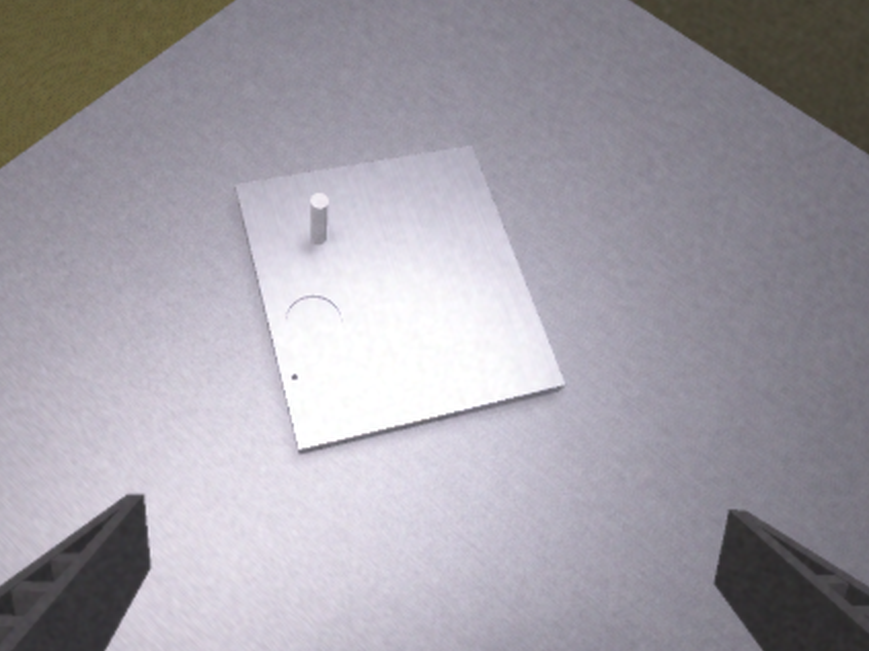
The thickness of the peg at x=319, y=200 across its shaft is 0.4 inches.
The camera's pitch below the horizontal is 63 degrees.
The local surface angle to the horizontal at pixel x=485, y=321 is 0 degrees.
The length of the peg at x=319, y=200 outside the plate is 1.6 inches.
